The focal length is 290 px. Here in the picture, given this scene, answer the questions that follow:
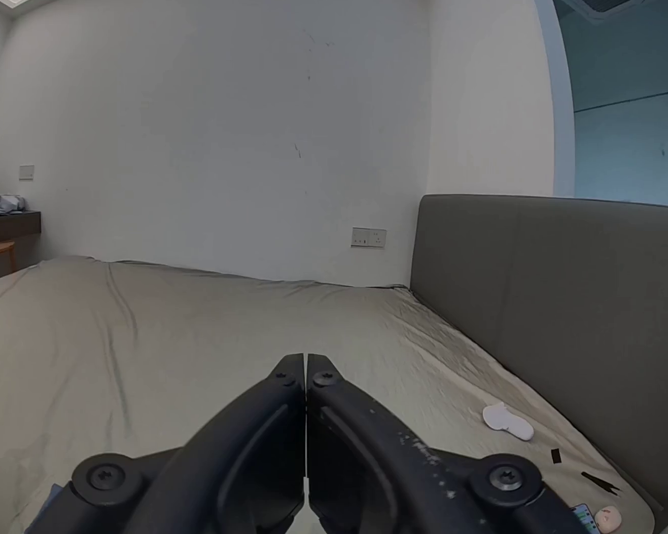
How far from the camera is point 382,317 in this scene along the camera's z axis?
43.66 inches

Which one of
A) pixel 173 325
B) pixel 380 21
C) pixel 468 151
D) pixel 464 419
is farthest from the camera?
pixel 380 21

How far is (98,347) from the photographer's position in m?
0.576

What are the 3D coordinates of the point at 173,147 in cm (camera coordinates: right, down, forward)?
(-79.8, -58.2, 119.7)

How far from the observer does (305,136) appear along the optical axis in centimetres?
128.6

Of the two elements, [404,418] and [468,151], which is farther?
[468,151]

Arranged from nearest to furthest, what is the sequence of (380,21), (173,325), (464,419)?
(464,419)
(173,325)
(380,21)

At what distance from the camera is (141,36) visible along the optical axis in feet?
3.240

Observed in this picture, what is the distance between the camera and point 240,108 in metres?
1.203

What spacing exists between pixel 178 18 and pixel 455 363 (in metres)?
2.036

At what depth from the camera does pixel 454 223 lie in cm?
106.3

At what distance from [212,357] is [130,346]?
9.30 inches

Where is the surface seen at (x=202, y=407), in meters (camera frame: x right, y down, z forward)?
(-0.262, 0.296, 0.510)

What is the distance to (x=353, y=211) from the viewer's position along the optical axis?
4.623ft

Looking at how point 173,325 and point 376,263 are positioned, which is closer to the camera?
point 173,325

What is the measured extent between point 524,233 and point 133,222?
5.509ft

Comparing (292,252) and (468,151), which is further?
(292,252)

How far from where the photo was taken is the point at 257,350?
77.1 cm

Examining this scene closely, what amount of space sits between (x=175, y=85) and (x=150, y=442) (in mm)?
1518

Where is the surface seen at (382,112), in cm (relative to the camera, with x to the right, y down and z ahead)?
(26.0, -77.7, 130.6)

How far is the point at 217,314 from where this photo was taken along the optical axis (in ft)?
3.101

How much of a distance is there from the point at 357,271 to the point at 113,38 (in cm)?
198.9

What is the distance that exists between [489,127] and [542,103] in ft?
0.928
